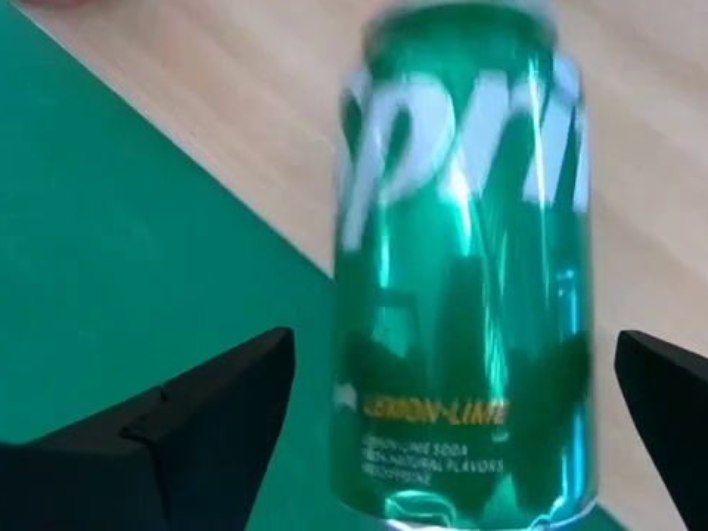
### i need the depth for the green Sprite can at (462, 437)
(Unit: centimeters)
8.0

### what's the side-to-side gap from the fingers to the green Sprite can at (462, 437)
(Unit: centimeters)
left by 0.3

